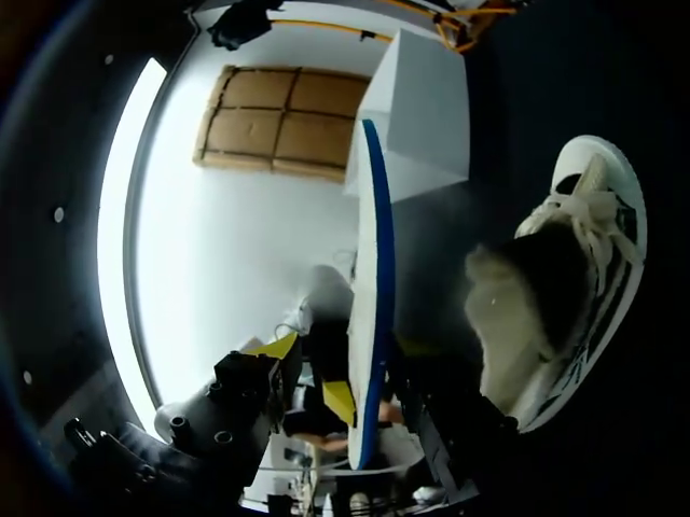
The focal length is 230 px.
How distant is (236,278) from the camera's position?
1.427 metres

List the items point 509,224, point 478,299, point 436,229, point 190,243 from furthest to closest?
point 190,243
point 436,229
point 509,224
point 478,299

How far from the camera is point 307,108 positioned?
48.99 inches

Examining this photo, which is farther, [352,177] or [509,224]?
[352,177]

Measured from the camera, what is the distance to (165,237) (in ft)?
4.290

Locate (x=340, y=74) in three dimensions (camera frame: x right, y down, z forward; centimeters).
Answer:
(-3.7, -125.6, 122.3)

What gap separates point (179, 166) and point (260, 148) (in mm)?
688

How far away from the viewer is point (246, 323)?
1.470 meters

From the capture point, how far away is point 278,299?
1.493 metres

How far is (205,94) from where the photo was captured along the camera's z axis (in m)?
1.208

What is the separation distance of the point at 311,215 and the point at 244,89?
1.062 metres

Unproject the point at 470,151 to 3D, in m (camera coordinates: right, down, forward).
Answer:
(0.195, -0.162, 0.290)

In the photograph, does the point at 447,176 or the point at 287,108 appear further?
the point at 287,108

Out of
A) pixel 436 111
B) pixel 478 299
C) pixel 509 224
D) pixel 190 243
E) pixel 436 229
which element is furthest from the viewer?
pixel 190 243

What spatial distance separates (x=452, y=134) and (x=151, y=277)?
2016 millimetres

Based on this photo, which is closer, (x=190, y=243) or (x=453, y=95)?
(x=453, y=95)

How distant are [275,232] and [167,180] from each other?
0.985 m

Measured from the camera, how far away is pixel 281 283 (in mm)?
1482

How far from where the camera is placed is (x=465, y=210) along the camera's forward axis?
301 millimetres

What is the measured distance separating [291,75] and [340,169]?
0.813 metres

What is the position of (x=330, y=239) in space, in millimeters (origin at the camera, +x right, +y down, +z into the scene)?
(-98, -103, 1488)

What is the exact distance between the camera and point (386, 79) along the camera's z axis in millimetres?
399

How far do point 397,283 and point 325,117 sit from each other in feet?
4.029
